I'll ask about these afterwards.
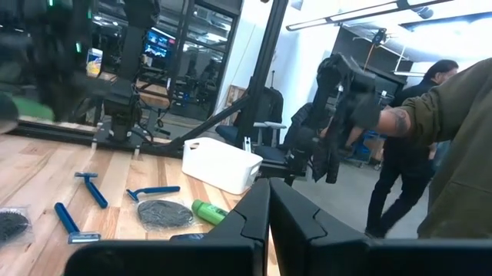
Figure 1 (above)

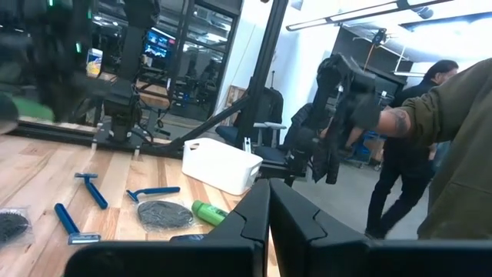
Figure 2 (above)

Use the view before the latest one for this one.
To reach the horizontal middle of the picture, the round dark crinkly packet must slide right.
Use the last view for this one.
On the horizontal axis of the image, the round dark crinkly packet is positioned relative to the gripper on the left.
